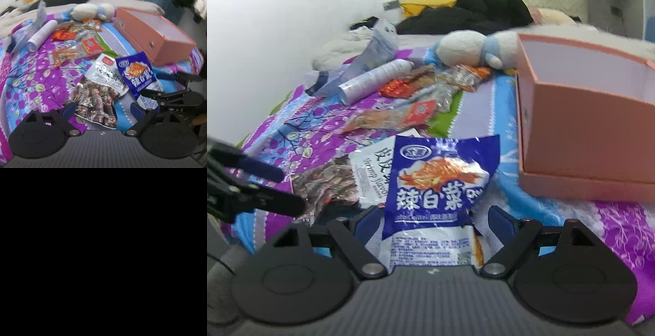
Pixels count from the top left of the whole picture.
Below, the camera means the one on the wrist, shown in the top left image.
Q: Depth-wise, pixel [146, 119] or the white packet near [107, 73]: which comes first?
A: pixel [146, 119]
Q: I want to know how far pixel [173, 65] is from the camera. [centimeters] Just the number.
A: 32.1
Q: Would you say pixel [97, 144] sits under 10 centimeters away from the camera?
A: Yes.
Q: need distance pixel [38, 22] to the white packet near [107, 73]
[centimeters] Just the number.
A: 35.1
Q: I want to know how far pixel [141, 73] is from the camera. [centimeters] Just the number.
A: 24.0
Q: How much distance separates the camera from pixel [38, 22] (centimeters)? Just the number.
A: 27.0
